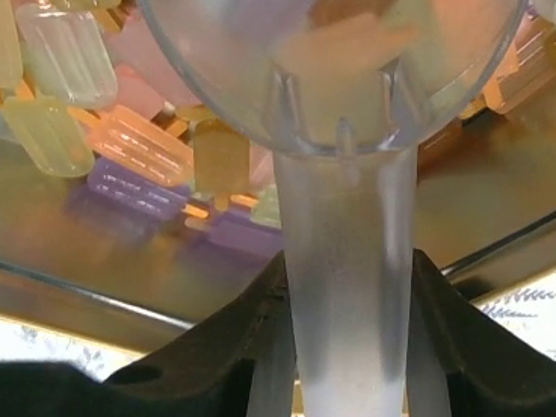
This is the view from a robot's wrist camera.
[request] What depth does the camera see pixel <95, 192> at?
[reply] about 6.8 in
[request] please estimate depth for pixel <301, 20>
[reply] about 3.1 in
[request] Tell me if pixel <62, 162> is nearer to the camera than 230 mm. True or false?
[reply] true
